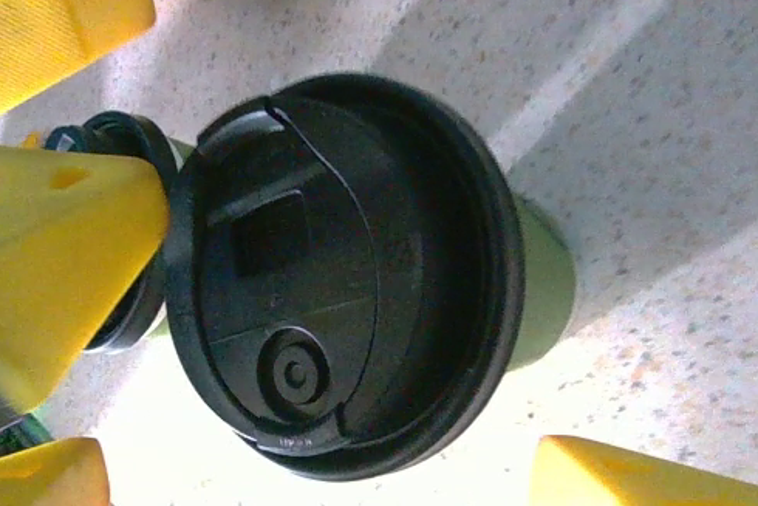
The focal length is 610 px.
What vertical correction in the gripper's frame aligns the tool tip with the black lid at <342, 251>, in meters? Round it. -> It's 0.02 m up in the gripper's frame.
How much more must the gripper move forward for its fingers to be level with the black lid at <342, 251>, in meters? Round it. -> Still 0.03 m.
